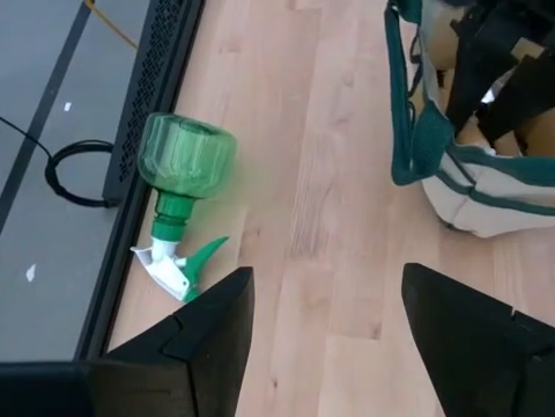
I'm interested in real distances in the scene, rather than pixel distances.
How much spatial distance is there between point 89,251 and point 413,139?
4.517ft

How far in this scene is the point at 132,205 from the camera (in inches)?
15.24

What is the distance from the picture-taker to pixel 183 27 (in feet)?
1.537

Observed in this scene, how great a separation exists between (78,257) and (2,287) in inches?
11.70

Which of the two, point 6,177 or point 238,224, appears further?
point 6,177

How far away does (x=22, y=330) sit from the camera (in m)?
1.299

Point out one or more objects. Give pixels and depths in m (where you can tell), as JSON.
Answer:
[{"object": "bag", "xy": [508, 151]}, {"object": "green spray bottle", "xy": [183, 184], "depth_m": 0.343}]

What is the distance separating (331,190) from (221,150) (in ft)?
0.377

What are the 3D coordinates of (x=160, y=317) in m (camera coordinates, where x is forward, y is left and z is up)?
(0.361, 0.112, -0.105)

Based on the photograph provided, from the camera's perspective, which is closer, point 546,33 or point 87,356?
point 546,33

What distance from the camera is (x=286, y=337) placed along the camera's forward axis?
0.334 meters

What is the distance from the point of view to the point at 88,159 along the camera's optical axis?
1.409 metres

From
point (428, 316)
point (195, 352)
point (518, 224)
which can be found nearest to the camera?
point (195, 352)

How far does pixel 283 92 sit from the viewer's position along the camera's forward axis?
0.427 meters

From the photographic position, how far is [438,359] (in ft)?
0.274

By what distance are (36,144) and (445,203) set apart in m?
1.748

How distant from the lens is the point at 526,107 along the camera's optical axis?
0.237 meters

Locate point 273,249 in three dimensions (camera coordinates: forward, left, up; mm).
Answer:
(365, 4, -40)
